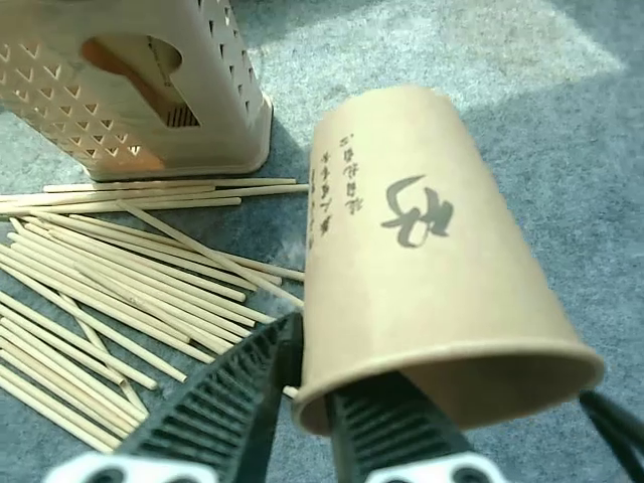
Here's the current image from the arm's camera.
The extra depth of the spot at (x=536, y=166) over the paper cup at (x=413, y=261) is 208 mm.
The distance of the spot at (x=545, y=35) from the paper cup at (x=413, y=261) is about 324 mm.
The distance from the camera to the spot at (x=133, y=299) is 295 mm.
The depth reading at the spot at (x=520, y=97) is 327 mm.
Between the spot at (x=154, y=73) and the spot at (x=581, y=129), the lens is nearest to the spot at (x=154, y=73).
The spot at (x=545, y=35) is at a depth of 343 mm.
